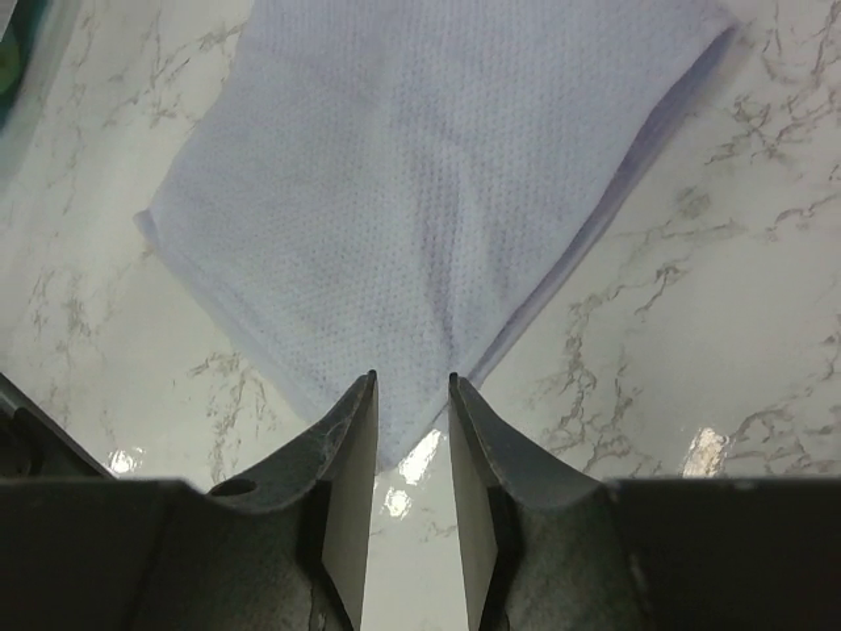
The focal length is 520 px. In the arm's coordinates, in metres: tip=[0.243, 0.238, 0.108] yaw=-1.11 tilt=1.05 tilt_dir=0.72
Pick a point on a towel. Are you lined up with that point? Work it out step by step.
Towel: at (404, 167)
Going straight down, the gripper lands at: (499, 385)
Gap right in the image ~ -0.046 m
Gap up in the image ~ 0.111 m
Image right, in the arm's axes = (cos(yaw), sin(yaw)) = (cos(-1.11), sin(-1.11)) = (0.445, -0.896)
Image up, in the arm's axes = (-sin(yaw), cos(yaw)) = (0.896, 0.445)
Move = gap right * image right + gap up * image up = -0.046 * (0.445, -0.896) + 0.111 * (0.896, 0.445) = (0.079, 0.091) m
New position = tip + move = (0.243, 0.238) + (0.079, 0.091) = (0.322, 0.329) m
Distance to move = sqrt(0.079**2 + 0.091**2) = 0.121 m
Lined up (within 0.02 m)? 0.121 >= 0.02, so no
